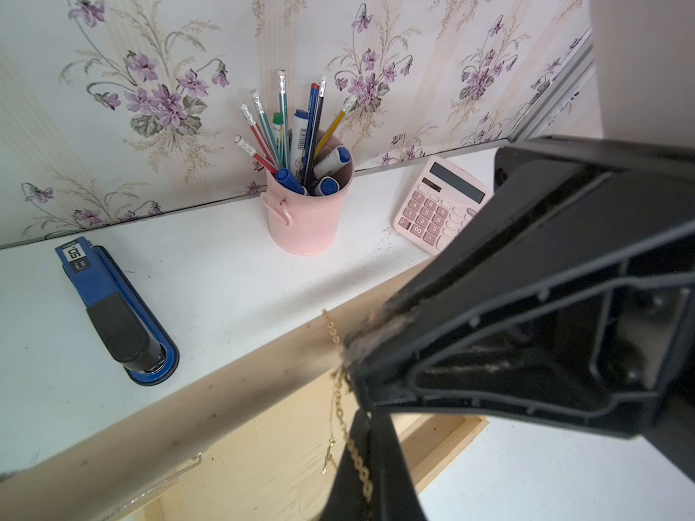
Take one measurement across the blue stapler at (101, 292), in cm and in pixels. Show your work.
Actual size ≈ 15.4 cm
Edge pixels: (66, 243), (164, 379)
Apparent size = √((164 - 66)² + (379 - 243)²) = 168 px
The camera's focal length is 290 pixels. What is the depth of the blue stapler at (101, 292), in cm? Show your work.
Distance from the camera = focal length × actual size / apparent size = 290 × 15.4 / 168 = 26.6 cm
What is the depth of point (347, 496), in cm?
6.2
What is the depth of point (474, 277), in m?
0.07
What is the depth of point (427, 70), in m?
0.41
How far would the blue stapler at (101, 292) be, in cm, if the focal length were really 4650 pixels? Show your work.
Distance from the camera = focal length × actual size / apparent size = 4650 × 15.4 / 168 = 426.2 cm
